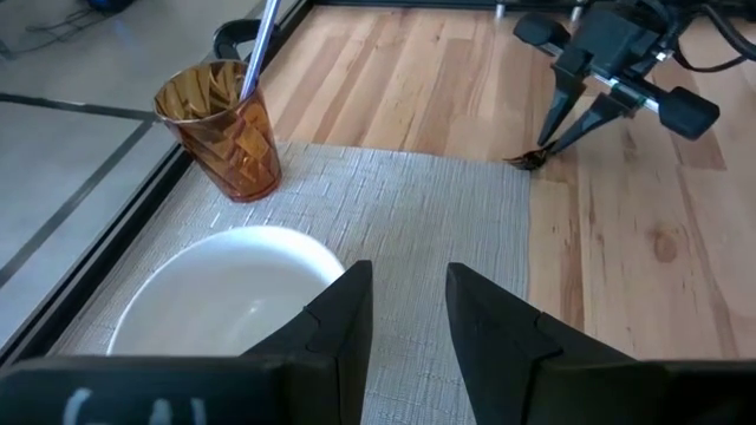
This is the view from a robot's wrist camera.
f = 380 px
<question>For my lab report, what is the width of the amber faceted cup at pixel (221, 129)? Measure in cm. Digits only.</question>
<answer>7.8</answer>
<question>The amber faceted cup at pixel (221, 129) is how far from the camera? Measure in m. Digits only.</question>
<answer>0.313</answer>
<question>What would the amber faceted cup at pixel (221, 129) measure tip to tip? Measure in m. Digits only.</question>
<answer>0.134</answer>
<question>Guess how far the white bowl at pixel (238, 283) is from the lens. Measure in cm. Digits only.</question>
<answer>29.3</answer>
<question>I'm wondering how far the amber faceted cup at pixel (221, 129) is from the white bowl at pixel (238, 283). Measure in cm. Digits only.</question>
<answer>12.7</answer>
